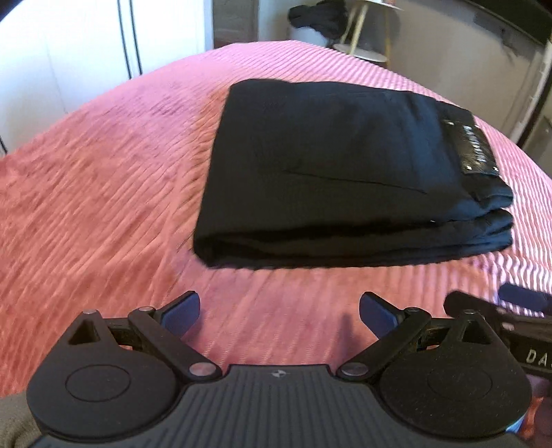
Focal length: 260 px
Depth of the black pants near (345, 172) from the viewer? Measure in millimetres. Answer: about 212 millimetres
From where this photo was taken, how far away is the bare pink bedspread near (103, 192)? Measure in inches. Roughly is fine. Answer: about 9 inches
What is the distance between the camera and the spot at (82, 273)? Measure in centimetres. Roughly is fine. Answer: about 18 centimetres
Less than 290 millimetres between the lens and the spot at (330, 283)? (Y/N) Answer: Y
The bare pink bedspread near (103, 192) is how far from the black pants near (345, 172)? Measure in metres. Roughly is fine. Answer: about 0.25 metres
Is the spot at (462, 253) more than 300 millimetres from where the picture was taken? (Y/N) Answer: N
